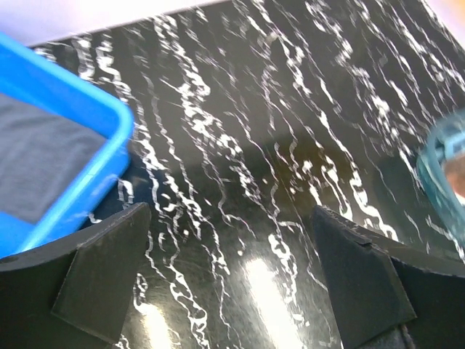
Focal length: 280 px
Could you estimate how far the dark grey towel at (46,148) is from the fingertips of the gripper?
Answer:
About 17.1 inches from the dark grey towel.
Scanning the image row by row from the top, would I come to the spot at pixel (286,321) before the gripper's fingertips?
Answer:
No.
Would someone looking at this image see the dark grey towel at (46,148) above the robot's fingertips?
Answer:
Yes.
